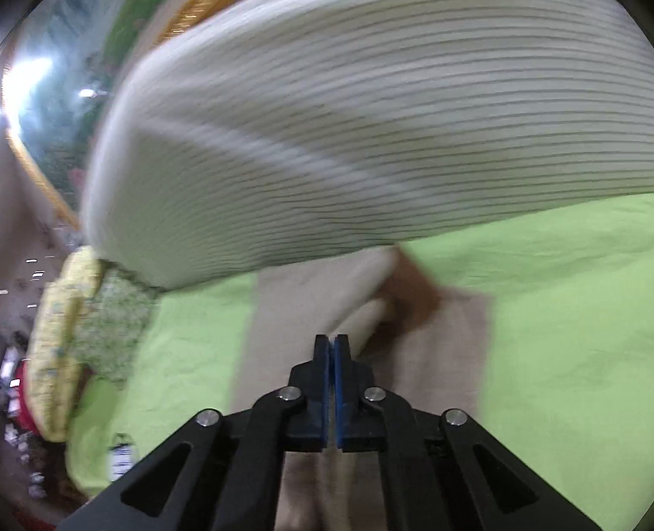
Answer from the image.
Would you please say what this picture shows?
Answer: A black gripper is held over a beige cloth lying on bright green fabric, next to a large pale striped pillow.
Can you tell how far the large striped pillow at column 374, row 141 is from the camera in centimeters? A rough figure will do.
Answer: 22 cm
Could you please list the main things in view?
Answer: Striped pillow, green sheet, beige cloth, patterned cushions, black gripper
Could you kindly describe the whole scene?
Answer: A black two-fingered gripper points towards a crumpled beige and brown cloth on a bright green sheet. A large pale pillow with thin stripes lies across the upper part of the view. Patterned cushions and a gold-edged, shiny panel can be seen on the left.
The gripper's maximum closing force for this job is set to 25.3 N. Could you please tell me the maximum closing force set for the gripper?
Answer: 25.3 N
